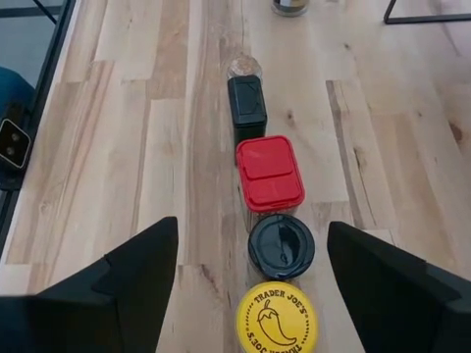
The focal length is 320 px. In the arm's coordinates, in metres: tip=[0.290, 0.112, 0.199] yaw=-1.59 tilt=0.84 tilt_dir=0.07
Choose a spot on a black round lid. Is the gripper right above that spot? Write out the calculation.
Black round lid: pixel (281, 244)
Going straight down, the gripper lands at: (256, 282)
Offset right in the picture ≈ 0.017 m
Offset up in the picture ≈ 0.024 m
Picture right, in the arm's axes = (cos(yaw), sin(yaw)) = (cos(-1.59), sin(-1.59)) = (-0.019, -1.000)
Picture up, in the arm's axes = (-sin(yaw), cos(yaw)) = (1.000, -0.019)
Move = offset right * picture right + offset up * picture up = 0.017 * (-0.019, -1.000) + 0.024 * (1.000, -0.019) = (0.024, -0.017) m
Goal = tip + move = (0.290, 0.112) + (0.024, -0.017) = (0.314, 0.095) m
Length of the move = sqrt(0.024^2 + (-0.017)^2) = 0.029 m
Lined up (within 0.02 m)? 0.029 >= 0.02, so no
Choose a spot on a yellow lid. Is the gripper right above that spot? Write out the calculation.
Yellow lid: pixel (277, 319)
Going straight down, the gripper lands at: (256, 282)
Offset right in the picture ≈ 0.011 m
Offset up in the picture ≈ -0.022 m
Picture right, in the arm's axes = (cos(yaw), sin(yaw)) = (cos(-1.59), sin(-1.59)) = (-0.019, -1.000)
Picture up, in the arm's axes = (-sin(yaw), cos(yaw)) = (1.000, -0.019)
Move = offset right * picture right + offset up * picture up = 0.011 * (-0.019, -1.000) + (-0.022) * (1.000, -0.019) = (-0.022, -0.011) m
Goal = tip + move = (0.290, 0.112) + (-0.022, -0.011) = (0.268, 0.101) m
Length of the move = sqrt((-0.022)^2 + (-0.011)^2) = 0.025 m
Lined up (within 0.02 m)? 0.025 >= 0.02, so no
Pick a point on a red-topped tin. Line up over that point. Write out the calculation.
Red-topped tin: pixel (273, 187)
Going straight down, the gripper lands at: (256, 282)
Offset right in the picture ≈ 0.016 m
Offset up in the picture ≈ 0.077 m
Picture right, in the arm's axes = (cos(yaw), sin(yaw)) = (cos(-1.59), sin(-1.59)) = (-0.019, -1.000)
Picture up, in the arm's axes = (-sin(yaw), cos(yaw)) = (1.000, -0.019)
Move = offset right * picture right + offset up * picture up = 0.016 * (-0.019, -1.000) + 0.077 * (1.000, -0.019) = (0.077, -0.017) m
Goal = tip + move = (0.290, 0.112) + (0.077, -0.017) = (0.367, 0.095) m
Length of the move = sqrt(0.077^2 + (-0.017)^2) = 0.079 m
Lined up to begin with (within 0.02 m)? 0.079 >= 0.02, so no
